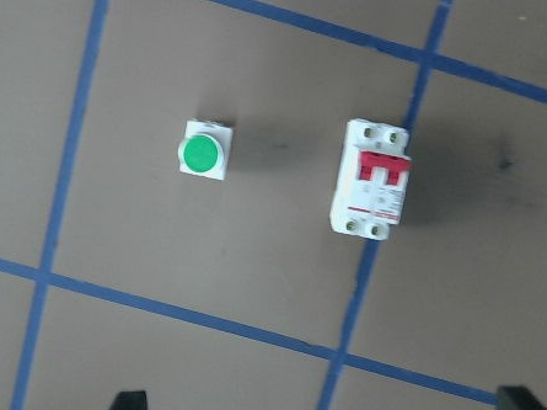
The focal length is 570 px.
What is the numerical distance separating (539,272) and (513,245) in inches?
1.18

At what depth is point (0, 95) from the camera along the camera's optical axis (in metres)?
0.42

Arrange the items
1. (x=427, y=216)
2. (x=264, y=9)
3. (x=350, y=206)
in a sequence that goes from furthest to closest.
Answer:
(x=427, y=216) → (x=264, y=9) → (x=350, y=206)

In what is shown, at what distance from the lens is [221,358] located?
452 mm

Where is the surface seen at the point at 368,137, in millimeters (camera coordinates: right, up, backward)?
(64, 45, -380)

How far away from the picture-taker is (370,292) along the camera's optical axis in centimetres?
44.2

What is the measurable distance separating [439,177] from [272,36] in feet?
0.53

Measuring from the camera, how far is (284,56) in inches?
16.16

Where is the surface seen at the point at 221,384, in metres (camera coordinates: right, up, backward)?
(-0.041, -0.143, -0.456)

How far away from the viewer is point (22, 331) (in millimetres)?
450

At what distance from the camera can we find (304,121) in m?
0.42

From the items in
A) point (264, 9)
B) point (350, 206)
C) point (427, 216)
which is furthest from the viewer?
point (427, 216)

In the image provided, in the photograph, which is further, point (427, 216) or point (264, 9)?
point (427, 216)

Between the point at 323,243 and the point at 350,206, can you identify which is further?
the point at 323,243

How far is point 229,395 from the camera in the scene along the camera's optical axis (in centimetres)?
45.7

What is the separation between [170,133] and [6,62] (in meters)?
0.13

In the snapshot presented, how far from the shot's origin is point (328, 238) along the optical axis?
43.4cm

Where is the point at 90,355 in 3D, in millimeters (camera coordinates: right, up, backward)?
(-145, -118, -453)

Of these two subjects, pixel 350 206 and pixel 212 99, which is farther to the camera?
pixel 212 99

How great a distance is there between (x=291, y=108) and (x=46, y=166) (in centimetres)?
18.9

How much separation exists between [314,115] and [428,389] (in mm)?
236

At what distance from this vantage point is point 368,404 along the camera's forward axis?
458 millimetres

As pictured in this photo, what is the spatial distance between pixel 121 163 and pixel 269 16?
15.4 cm
